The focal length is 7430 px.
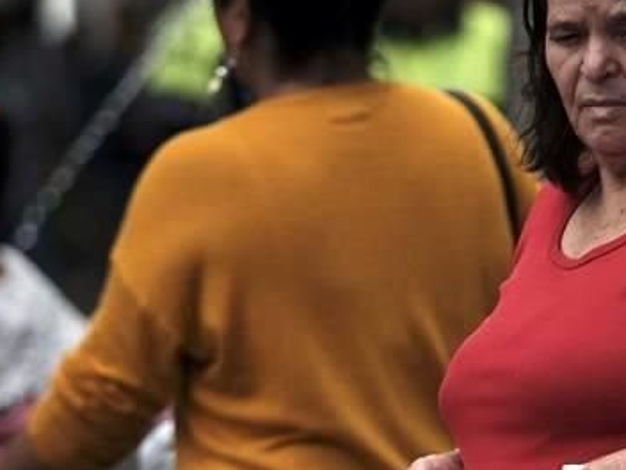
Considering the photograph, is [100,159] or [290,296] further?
[100,159]

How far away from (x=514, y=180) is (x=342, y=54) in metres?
0.29

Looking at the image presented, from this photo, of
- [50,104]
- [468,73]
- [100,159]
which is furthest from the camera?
[100,159]

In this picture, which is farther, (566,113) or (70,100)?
(70,100)

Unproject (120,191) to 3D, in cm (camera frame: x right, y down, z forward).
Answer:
(-131, -30, 5052)

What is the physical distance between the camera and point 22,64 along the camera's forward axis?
36.1m

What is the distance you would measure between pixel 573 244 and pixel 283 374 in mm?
1315

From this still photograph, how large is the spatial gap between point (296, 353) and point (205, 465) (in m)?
0.29

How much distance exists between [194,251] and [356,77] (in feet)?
1.67

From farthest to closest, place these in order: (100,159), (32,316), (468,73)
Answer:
(100,159), (468,73), (32,316)

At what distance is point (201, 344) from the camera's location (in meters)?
9.71

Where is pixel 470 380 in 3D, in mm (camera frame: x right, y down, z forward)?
(174, 161, 8235)

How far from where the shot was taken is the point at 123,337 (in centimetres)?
974

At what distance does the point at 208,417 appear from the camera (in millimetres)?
9854

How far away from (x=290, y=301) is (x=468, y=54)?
9606 millimetres

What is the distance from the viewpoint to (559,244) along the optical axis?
8426mm

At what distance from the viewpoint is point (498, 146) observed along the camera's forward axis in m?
9.97

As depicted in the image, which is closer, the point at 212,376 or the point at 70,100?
the point at 212,376

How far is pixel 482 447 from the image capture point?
27.0ft

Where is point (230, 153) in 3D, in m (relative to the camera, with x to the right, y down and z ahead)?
(-0.11, -0.11, 9.66)

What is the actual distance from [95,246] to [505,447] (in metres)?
44.6

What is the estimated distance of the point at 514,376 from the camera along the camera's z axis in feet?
26.6

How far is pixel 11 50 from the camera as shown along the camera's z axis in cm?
3583
